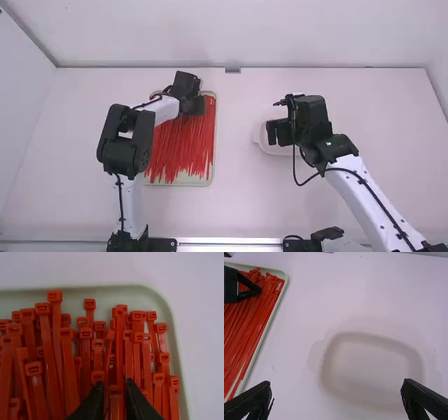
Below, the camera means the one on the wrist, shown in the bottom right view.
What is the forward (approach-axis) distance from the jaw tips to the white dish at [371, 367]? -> 6.3 inches
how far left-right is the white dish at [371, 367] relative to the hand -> 2.8 inches to the right
